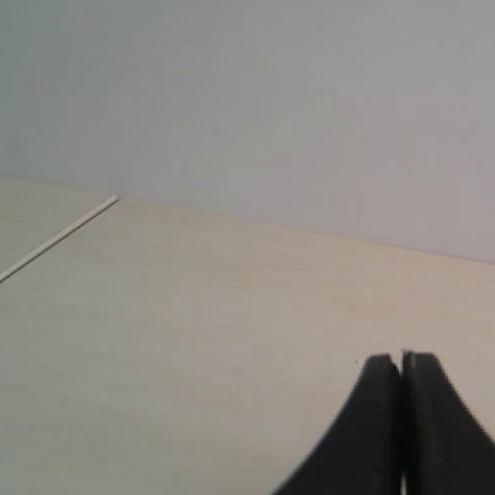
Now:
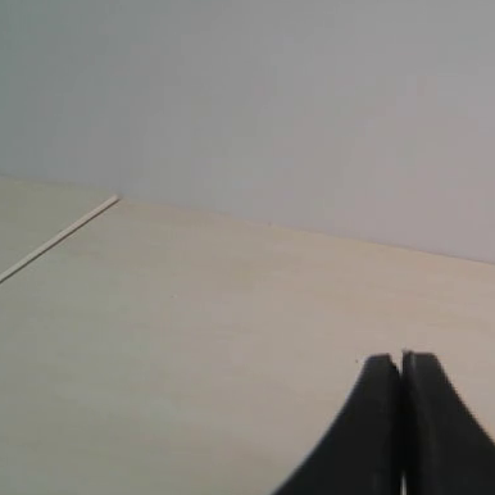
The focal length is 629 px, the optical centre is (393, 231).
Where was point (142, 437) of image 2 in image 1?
[142, 438]
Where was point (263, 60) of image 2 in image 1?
[262, 60]
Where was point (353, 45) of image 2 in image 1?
[352, 45]
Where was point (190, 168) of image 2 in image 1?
[189, 168]
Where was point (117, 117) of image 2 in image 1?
[116, 117]
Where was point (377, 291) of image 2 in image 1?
[377, 291]
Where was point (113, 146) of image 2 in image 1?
[112, 146]
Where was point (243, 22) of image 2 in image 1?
[242, 22]
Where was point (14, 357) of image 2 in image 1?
[14, 357]
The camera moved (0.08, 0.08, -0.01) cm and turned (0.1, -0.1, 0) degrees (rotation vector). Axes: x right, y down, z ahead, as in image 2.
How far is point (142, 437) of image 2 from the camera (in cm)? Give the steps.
In image 1: (142, 438)
Lens distortion: small
With the camera's turn undone = (142, 438) rotated by (-0.1, 0.1, 0) degrees = (143, 439)
Parallax in y = 439 - 437 = 2 px, too small to triangulate
Depth ≈ 41.0 cm
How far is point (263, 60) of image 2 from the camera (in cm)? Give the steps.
In image 1: (262, 60)
Lens distortion: small
With the camera's turn undone = (262, 60) rotated by (-0.1, 0.1, 0) degrees = (263, 61)
Parallax in y = 61 - 60 = 1 px, too small to triangulate
Depth ≈ 62.4 cm
